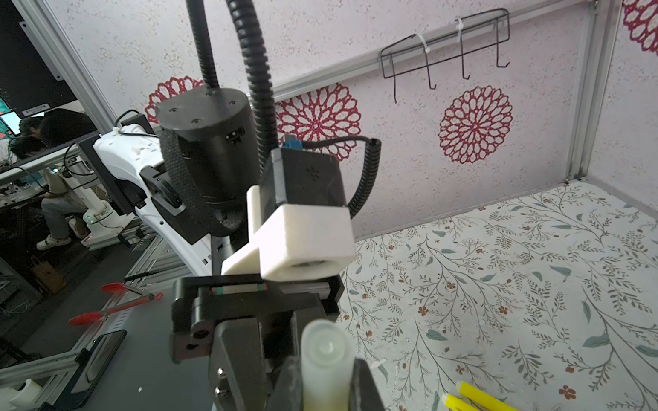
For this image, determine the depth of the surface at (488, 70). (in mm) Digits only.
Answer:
631
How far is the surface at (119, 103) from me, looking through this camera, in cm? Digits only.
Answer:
63.1
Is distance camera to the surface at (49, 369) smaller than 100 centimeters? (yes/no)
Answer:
Yes.
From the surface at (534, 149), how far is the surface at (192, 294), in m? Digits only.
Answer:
0.838
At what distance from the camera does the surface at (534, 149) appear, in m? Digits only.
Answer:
0.723
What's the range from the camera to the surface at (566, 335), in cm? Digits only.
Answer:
41.7
